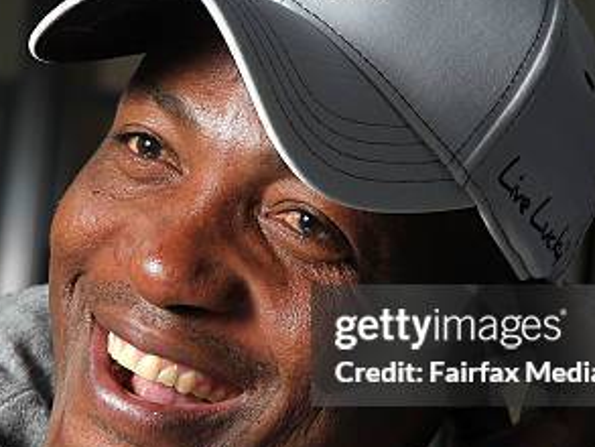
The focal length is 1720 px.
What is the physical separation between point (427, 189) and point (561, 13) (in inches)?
6.4

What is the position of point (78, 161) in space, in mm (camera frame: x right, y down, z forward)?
(-342, -97, 2675)

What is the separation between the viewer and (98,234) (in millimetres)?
1015

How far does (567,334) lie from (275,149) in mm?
308

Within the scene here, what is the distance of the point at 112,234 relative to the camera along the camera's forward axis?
1.01 meters

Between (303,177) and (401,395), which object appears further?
(401,395)

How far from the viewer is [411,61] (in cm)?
100

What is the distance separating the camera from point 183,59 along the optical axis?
1.01 metres

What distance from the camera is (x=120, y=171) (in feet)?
3.34

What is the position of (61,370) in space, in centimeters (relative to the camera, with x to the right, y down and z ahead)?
(-14, 9, 103)

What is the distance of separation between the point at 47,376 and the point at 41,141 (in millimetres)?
1537

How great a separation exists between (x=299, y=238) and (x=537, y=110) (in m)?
0.17

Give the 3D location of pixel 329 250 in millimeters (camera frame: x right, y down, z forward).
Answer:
(19, 16, 993)

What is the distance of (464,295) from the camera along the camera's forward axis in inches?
42.6

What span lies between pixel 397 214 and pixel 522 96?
0.34 feet

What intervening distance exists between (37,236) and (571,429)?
1.52 meters

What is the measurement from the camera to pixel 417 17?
1.01 metres

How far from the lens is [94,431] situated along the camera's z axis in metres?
0.97

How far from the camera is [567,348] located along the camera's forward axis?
3.91ft

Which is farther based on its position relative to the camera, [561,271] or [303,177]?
[561,271]
